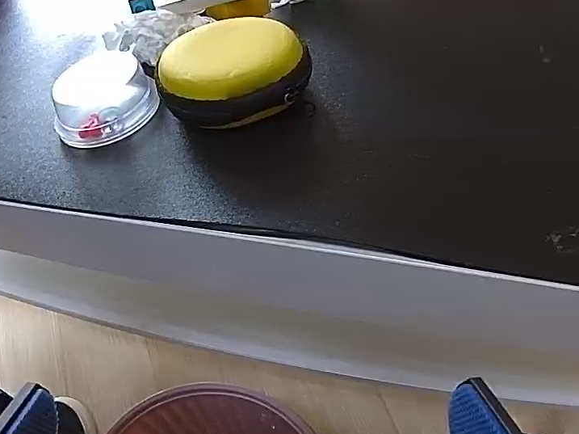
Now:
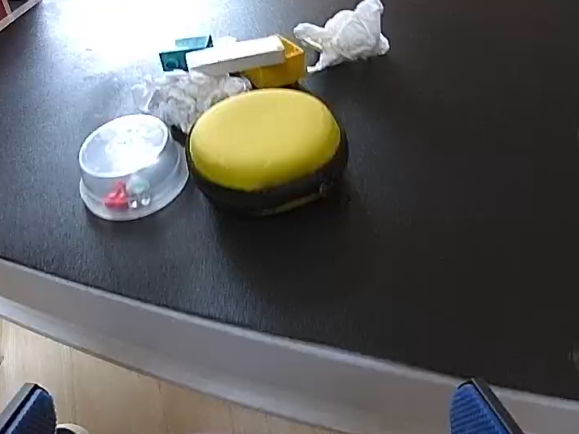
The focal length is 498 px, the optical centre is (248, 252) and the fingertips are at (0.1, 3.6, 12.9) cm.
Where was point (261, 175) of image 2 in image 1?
[226, 86]
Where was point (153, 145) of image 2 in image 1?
[123, 73]
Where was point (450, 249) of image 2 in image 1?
[417, 147]
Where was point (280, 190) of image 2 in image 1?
[246, 99]
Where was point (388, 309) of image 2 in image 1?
[358, 200]
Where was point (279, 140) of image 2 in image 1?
[243, 54]
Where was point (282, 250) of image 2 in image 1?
[250, 156]
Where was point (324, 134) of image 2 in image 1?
[287, 48]
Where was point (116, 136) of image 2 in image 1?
[88, 71]
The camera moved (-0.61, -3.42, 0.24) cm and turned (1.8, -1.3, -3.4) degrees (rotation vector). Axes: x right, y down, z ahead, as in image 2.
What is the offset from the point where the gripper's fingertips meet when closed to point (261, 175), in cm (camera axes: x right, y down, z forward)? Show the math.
Match in image 1: (226, 86)
Lens distortion: too large to triangulate
Depth by eye: about 21.2 cm
Right of the camera = (x - centre x) * depth / focal length = (261 - 248) * 21.2 / 498 = 0.6 cm
Down from the camera = (y - centre y) * depth / focal length = (175 - 252) * 21.2 / 498 = -3.3 cm
Offset = (right, down, depth) - fingertips = (0.6, -3.3, 21.2) - (0.1, 3.6, 12.9) = (0.5, -6.9, 8.3) cm
Between the fingers? no
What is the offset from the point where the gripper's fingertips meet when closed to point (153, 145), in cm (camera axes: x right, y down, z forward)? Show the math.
Match in image 1: (123, 73)
Lens distortion: too large to triangulate
Depth by eye: about 24.1 cm
Right of the camera: about -4.7 cm
Down from the camera: about -5.4 cm
Offset = (right, down, depth) - fingertips = (-4.7, -5.4, 24.1) - (0.1, 3.6, 12.9) = (-4.8, -9.0, 11.2) cm
Between the fingers? no
